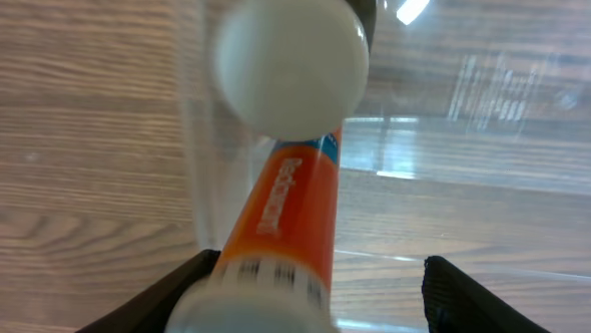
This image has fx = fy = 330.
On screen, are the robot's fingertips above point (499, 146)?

no

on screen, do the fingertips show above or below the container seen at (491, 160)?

below

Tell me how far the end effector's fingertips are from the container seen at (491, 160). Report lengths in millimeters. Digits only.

141

